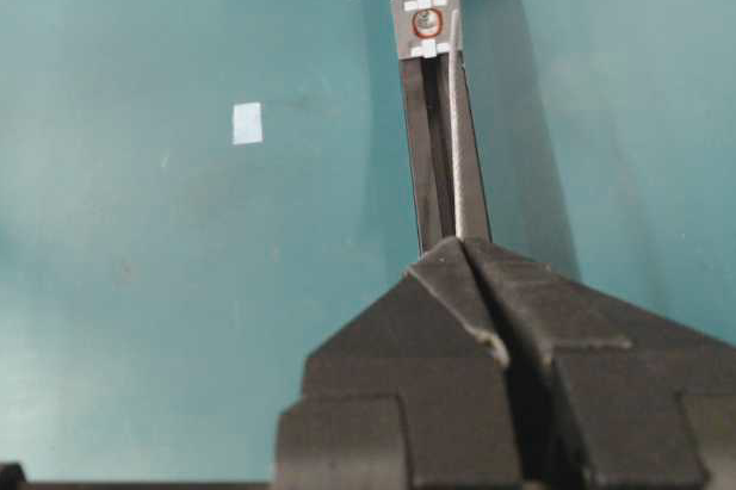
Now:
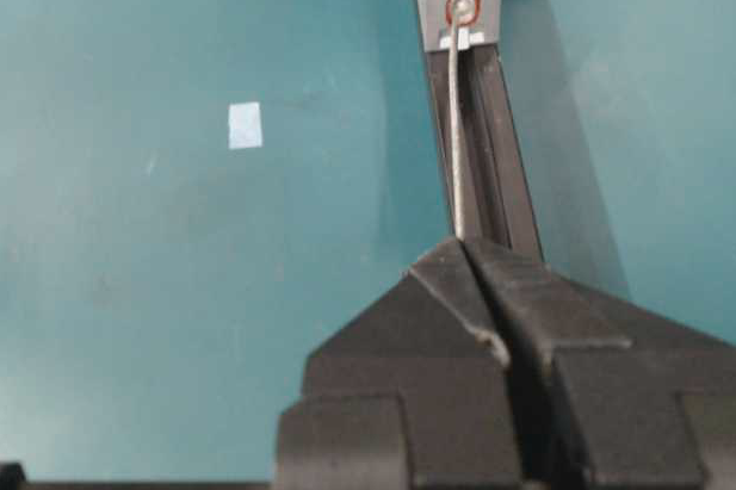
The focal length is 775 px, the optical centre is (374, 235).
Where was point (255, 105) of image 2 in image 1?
[257, 105]
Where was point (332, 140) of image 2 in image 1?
[322, 136]
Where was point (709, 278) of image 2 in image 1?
[652, 258]
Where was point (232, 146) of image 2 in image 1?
[235, 142]
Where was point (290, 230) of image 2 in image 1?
[285, 218]
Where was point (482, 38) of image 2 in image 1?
[447, 48]
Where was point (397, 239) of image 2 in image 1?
[378, 224]
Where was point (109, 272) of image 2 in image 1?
[127, 255]
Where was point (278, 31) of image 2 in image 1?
[276, 37]
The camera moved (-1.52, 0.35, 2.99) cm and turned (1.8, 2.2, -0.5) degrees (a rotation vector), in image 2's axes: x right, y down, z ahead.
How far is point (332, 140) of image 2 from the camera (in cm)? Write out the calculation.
In image 1: (322, 136)
Lens distortion: small
With the camera's turn undone = (322, 136) rotated by (-1.8, -2.2, 0.5) degrees = (293, 160)
Shift in x = 293 - 332 = -39 px
Pixels from centre = 293 - 374 = -81 px
Depth = (focal length * move right - pixels from centre * move ahead) / shift = (775 * (-1.52) - (-81) * 2.99) / (-39) = (-1178 - (-242.19)) / (-39) = -935.81 / (-39) = 24.0 cm
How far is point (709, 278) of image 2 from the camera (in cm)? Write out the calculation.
In image 1: (652, 258)
Lens distortion: small
With the camera's turn undone = (652, 258) rotated by (-1.8, -2.2, 0.5) degrees = (619, 284)
Shift in x = 619 - 709 = -90 px
Pixels from centre = 619 - 374 = 245 px
Depth = (focal length * move right - pixels from centre * move ahead) / shift = (775 * (-1.52) - 245 * 2.99) / (-90) = (-1178 - 732.55) / (-90) = -1910.55 / (-90) = 21.2 cm
